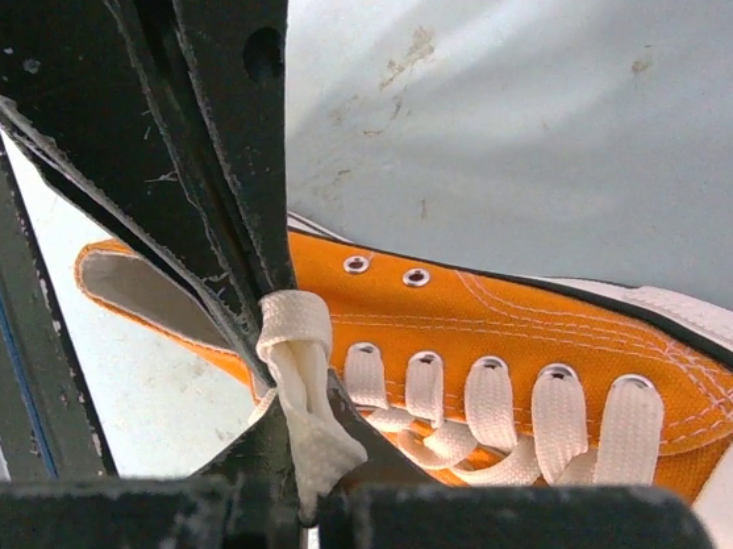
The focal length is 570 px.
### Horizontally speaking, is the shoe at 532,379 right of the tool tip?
Yes

